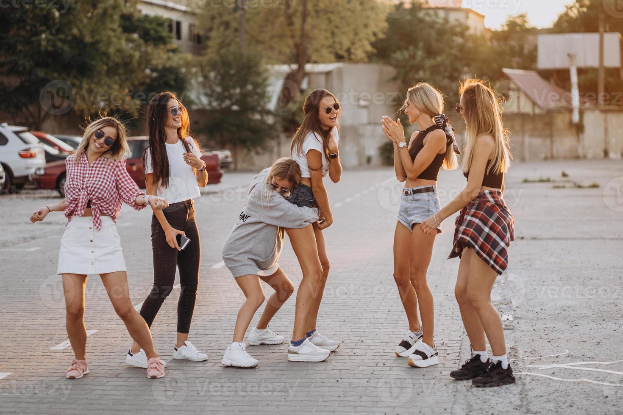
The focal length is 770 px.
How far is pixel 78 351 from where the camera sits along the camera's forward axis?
5309mm

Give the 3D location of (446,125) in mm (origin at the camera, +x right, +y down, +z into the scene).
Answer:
(993, -601, 5617)

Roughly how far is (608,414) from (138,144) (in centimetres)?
1944

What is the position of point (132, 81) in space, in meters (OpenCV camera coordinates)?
(-7.81, -5.53, 33.50)

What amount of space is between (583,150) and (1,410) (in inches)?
1946

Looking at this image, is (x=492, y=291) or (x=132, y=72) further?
(x=132, y=72)

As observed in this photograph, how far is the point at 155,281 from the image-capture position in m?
5.57

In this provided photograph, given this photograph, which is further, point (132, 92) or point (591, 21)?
point (591, 21)

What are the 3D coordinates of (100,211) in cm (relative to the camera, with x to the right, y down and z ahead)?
(-142, 3, 518)

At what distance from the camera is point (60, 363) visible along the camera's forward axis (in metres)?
5.70

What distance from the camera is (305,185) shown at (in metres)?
5.65

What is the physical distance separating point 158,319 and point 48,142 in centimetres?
1847

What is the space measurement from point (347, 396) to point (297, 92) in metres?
41.9

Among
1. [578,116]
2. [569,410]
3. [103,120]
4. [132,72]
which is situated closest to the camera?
[569,410]

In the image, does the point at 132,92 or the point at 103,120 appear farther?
the point at 132,92

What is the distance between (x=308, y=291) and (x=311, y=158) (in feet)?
3.21

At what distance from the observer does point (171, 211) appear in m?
5.53

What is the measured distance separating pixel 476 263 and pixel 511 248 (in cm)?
675

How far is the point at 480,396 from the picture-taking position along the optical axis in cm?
472

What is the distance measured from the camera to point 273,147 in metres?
43.5

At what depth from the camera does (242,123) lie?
40562mm

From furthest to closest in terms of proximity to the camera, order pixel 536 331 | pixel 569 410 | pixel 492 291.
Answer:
pixel 492 291 → pixel 536 331 → pixel 569 410

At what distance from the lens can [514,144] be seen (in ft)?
161
